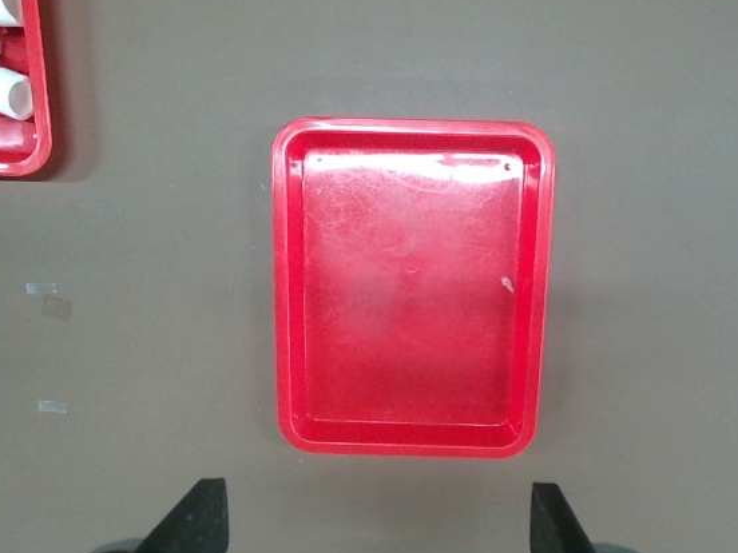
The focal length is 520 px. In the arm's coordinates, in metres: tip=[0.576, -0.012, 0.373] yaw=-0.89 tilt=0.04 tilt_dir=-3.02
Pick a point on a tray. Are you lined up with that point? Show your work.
Tray: at (411, 223)
Where the gripper would land: (413, 309)
Offset right in the image: about -0.002 m
Offset up in the image: about 0.087 m
Image right, in the arm's axes = (cos(yaw), sin(yaw)) = (cos(-0.89), sin(-0.89)) = (0.629, -0.777)
Image up, in the arm's axes = (-sin(yaw), cos(yaw)) = (0.777, 0.629)
Move = offset right * image right + offset up * image up = -0.002 * (0.629, -0.777) + 0.087 * (0.777, 0.629) = (0.066, 0.056) m
New position = tip + move = (0.576, -0.012) + (0.066, 0.056) = (0.642, 0.044) m
Length of the move = sqrt(0.066^2 + 0.056^2) = 0.087 m
Lined up (within 0.02 m)? 0.087 >= 0.02, so no
